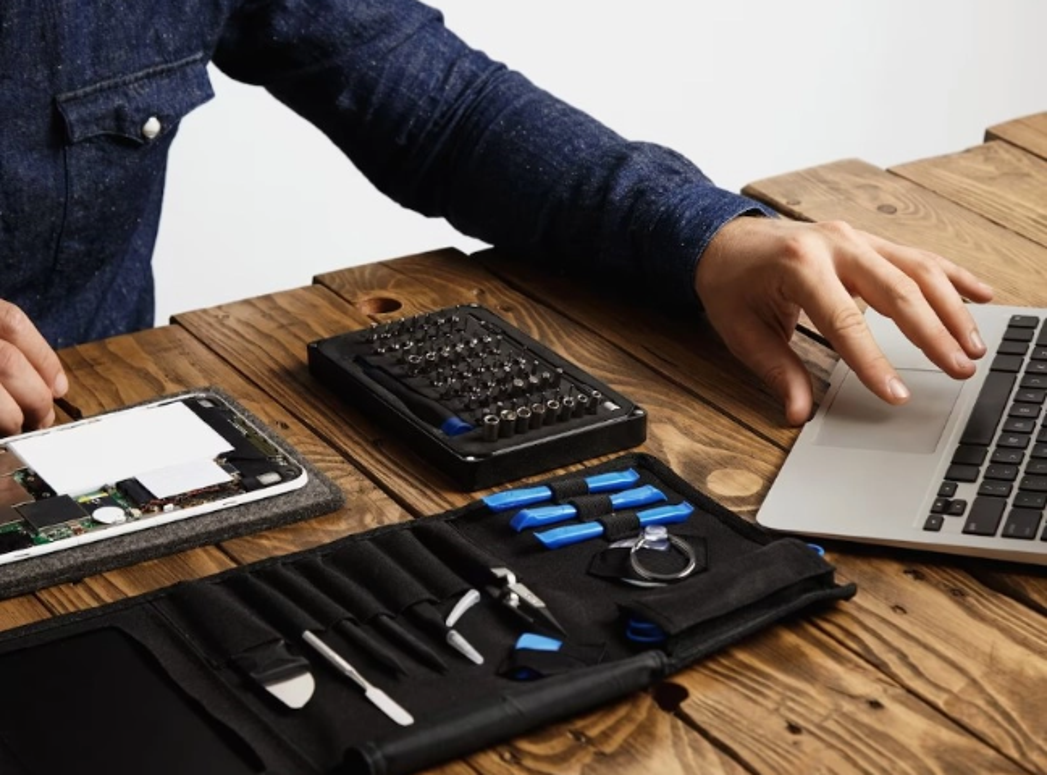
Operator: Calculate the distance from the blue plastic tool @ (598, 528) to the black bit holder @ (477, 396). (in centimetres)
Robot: approx 12.2 centimetres
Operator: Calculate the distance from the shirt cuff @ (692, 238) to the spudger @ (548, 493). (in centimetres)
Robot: approx 27.9 centimetres
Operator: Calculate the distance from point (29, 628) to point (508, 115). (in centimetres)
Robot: approx 58.3 centimetres
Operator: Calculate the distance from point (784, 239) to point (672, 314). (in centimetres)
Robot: approx 12.7 centimetres
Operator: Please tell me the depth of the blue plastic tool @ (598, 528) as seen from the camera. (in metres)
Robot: 1.335 metres or so.
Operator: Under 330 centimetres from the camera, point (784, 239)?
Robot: Yes
